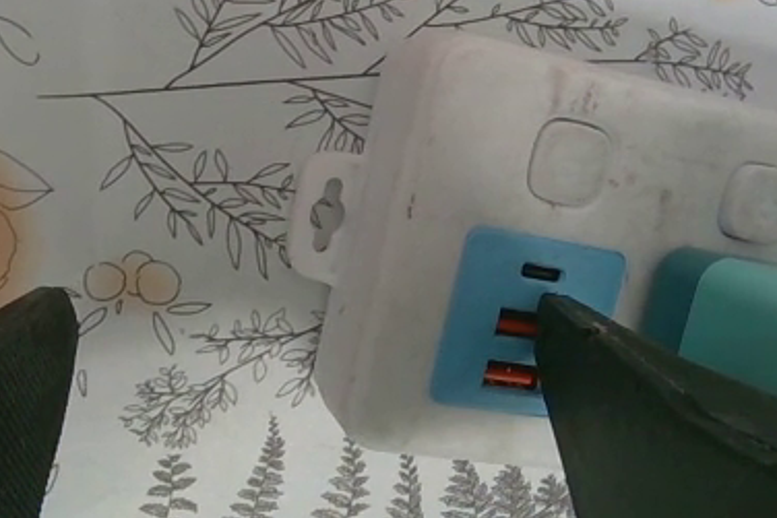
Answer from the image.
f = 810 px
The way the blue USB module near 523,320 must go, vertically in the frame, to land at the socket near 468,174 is up.
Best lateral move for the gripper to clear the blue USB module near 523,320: left.
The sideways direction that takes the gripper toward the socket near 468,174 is right.
